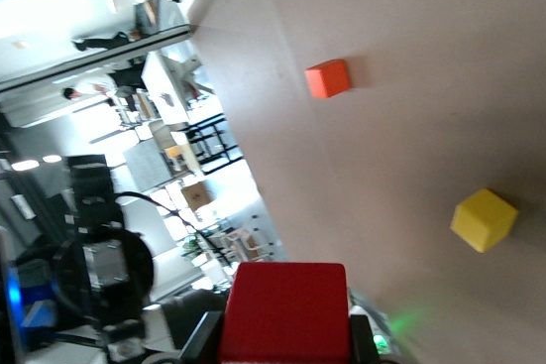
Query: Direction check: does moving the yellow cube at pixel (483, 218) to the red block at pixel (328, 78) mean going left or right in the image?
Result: Left
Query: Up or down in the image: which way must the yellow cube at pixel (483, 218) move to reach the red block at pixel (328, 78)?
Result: Up
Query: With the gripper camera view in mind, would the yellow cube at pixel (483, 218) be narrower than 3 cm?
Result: No
